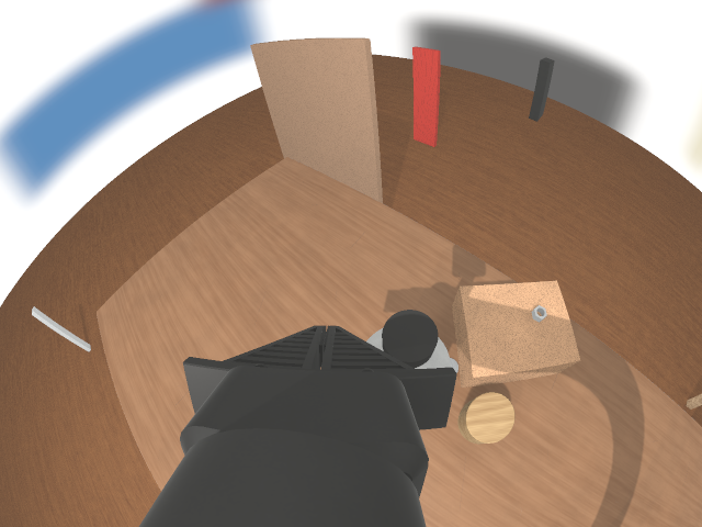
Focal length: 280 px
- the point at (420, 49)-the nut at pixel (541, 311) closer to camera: the nut at pixel (541, 311)
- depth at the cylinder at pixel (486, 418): 239 mm
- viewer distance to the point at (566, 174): 1862 mm
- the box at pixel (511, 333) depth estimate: 274 mm
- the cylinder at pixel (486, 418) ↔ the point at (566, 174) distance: 2537 mm
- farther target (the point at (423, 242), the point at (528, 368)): the point at (423, 242)
